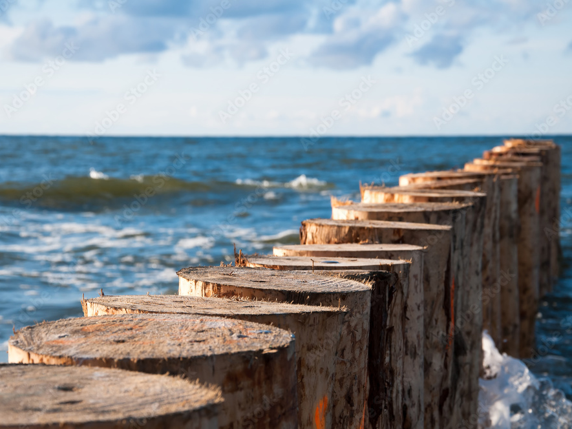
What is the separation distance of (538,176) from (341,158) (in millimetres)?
35612

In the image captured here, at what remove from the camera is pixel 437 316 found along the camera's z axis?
3.47 meters

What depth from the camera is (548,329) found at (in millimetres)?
8220

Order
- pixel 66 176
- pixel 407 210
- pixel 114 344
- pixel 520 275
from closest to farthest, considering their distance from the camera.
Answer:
pixel 114 344, pixel 407 210, pixel 520 275, pixel 66 176

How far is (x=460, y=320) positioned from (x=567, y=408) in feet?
6.58

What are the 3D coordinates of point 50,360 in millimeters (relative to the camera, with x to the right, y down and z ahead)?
(-537, 334, 1495)

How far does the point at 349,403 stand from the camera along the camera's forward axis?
2291mm

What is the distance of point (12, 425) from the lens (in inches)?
44.3

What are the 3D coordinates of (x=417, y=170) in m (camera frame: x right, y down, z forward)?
(6.83, -2.26, 33.74)

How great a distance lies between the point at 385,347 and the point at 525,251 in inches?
234

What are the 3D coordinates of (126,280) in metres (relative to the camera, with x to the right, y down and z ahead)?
(-2.27, 0.93, 9.29)

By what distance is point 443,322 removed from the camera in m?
3.52

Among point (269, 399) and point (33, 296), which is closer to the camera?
point (269, 399)

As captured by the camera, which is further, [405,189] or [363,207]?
[405,189]

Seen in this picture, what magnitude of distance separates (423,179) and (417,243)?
2.80m

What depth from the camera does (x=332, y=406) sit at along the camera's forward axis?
7.30 ft

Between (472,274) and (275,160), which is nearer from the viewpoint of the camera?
(472,274)

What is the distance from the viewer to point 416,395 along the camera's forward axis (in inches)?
122

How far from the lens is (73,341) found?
5.18ft

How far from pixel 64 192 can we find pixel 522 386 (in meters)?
17.7

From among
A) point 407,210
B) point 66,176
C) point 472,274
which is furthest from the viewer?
point 66,176

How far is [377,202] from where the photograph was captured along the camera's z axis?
14.5ft

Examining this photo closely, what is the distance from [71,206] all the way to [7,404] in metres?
18.1
